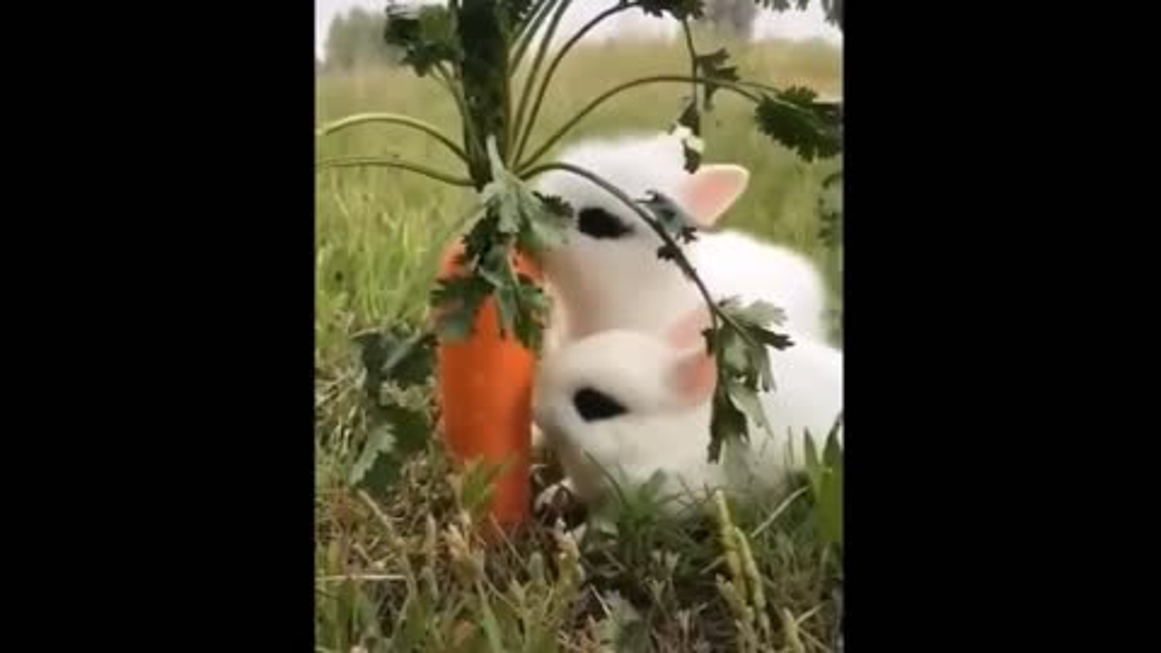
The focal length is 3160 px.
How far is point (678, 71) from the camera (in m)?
1.445
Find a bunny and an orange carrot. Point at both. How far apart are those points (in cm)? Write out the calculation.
Bunny: at (627, 247), depth ≈ 145.0 cm
Orange carrot: at (489, 400), depth ≈ 144.6 cm
Difference across the image ≈ 9.4 cm
Depth difference = 145.0 − 144.6 = 0.4 cm
Distance = √(difference across the image² + depth difference²) = √(9.4² + 0.4²) = 9.4 cm
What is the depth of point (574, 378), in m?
1.453
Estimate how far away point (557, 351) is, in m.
1.454
